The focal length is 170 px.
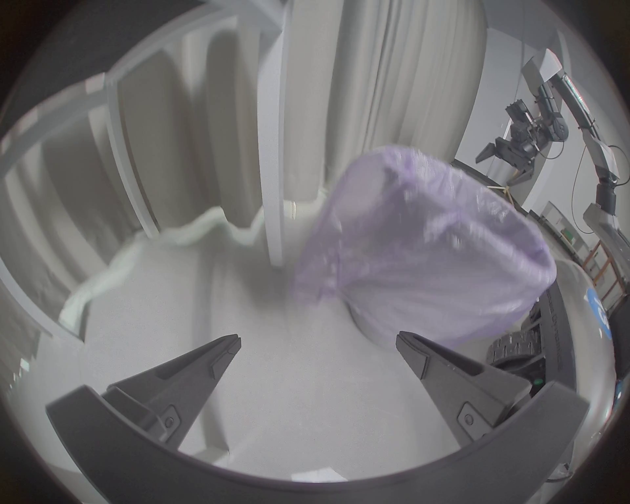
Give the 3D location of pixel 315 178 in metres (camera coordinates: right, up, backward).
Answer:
(0.001, 0.202, -0.443)

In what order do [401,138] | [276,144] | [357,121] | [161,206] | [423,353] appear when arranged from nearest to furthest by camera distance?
[423,353] → [276,144] → [161,206] → [357,121] → [401,138]

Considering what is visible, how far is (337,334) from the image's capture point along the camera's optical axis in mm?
259

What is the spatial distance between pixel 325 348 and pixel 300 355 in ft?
0.135

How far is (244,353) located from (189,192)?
0.366 m

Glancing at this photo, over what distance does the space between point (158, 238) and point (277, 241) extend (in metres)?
0.352

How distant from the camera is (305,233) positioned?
1.426 feet

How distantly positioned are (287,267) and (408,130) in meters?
0.868

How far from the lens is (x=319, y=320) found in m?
0.274

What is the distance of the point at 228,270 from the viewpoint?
32.2cm

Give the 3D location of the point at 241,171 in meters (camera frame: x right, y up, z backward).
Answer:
(-0.144, 0.159, -0.297)

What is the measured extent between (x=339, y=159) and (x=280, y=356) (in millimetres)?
502

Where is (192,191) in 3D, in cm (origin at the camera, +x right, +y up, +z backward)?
(-29.0, 14.4, -33.5)

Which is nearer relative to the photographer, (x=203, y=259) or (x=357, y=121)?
(x=203, y=259)

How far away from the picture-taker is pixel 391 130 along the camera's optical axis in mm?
644

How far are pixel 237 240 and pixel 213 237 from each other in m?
0.068

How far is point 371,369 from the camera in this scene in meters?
0.222

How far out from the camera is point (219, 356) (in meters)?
0.070

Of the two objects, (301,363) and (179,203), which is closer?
(301,363)

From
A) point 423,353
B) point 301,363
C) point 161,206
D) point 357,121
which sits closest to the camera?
point 423,353

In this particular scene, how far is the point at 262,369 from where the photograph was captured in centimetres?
21.1

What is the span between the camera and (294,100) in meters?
0.297
